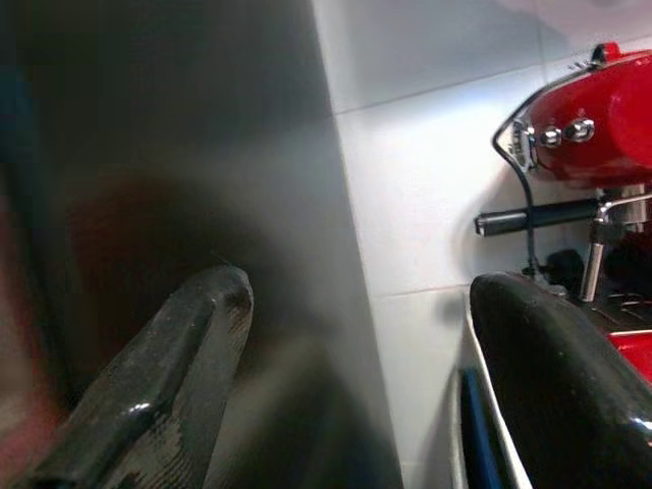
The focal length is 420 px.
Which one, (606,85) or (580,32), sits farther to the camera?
(580,32)

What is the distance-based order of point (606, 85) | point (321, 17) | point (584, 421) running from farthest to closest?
point (321, 17) > point (606, 85) > point (584, 421)

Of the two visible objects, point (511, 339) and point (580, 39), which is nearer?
point (511, 339)

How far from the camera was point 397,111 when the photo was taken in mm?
596

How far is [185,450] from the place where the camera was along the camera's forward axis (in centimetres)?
6.6

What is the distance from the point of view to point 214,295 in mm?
80

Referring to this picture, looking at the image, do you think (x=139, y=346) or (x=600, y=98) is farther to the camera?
(x=600, y=98)

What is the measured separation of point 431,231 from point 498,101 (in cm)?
20.2

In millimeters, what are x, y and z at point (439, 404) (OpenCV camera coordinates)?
(173, 253, 655)

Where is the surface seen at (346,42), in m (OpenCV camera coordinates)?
(0.023, -0.298, 0.597)

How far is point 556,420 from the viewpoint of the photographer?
66 millimetres

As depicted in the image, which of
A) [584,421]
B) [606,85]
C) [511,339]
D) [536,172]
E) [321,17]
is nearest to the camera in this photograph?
[584,421]

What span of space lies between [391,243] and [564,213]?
0.810 feet

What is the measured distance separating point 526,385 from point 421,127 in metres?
0.561

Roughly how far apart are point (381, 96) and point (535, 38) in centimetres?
21.3

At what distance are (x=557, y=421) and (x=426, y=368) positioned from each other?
62.0 cm

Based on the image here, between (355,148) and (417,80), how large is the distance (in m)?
0.128

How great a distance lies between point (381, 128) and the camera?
0.605 metres

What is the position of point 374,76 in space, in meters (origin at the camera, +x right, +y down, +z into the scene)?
(0.063, -0.246, 0.596)

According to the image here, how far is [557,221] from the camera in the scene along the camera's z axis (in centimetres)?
44.6

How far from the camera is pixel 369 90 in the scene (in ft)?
1.970

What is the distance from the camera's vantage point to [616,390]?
5.8cm

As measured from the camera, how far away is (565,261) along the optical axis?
54.0cm
